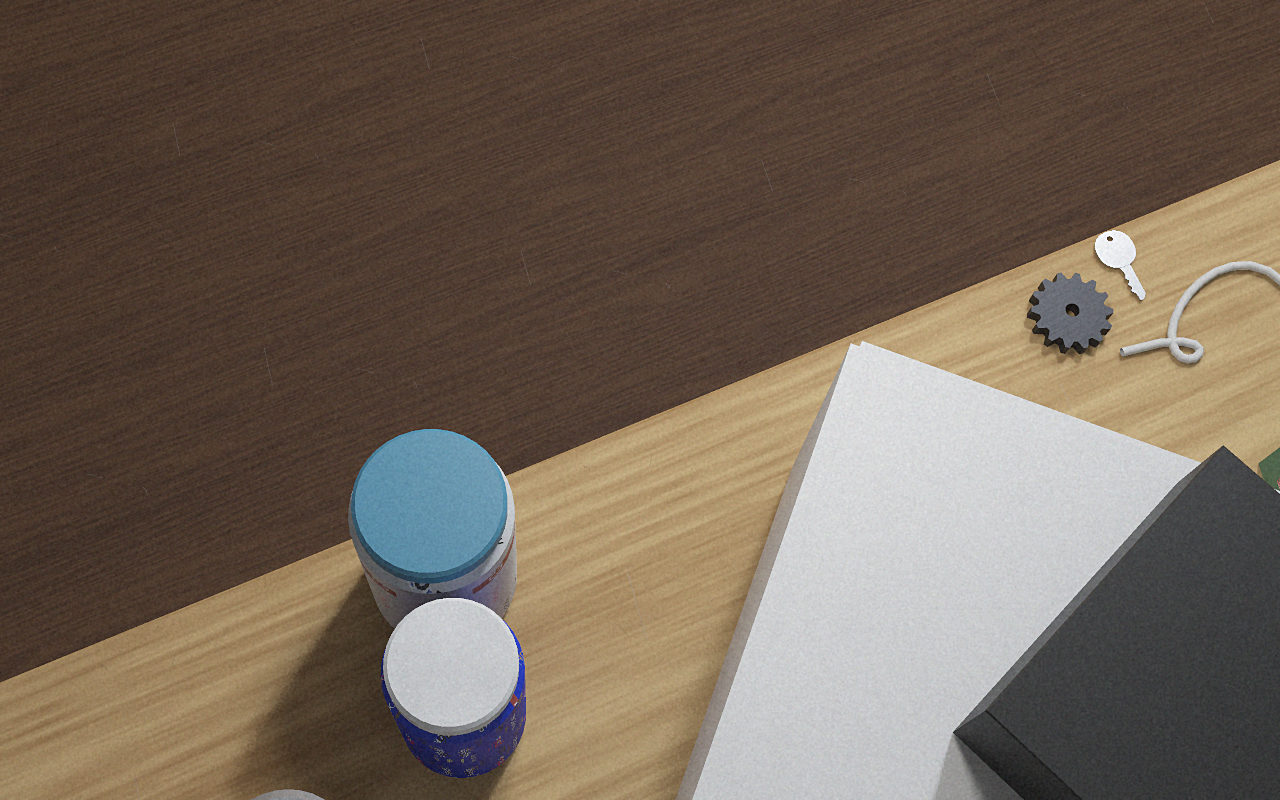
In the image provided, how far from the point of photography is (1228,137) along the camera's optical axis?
2011mm

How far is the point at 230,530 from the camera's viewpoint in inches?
69.23

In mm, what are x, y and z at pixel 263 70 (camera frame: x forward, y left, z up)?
(1961, 456, 399)

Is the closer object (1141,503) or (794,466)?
(1141,503)

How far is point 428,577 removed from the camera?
77.4 centimetres

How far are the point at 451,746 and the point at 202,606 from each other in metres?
0.212

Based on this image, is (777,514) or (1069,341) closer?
(777,514)

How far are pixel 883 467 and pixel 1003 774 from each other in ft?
0.491

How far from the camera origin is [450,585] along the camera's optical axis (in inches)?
31.08

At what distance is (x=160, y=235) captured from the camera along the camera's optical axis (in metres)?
1.876

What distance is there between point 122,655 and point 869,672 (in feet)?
1.397

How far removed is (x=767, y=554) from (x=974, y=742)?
0.182 meters

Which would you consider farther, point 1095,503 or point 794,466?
point 794,466

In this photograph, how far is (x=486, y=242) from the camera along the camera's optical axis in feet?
6.229

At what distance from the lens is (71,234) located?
187.0 cm

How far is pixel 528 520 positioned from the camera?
940 millimetres

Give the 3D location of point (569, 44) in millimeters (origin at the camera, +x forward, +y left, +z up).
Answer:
(2000, 87, 439)

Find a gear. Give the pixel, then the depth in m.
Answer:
[1064, 324], 0.994 m
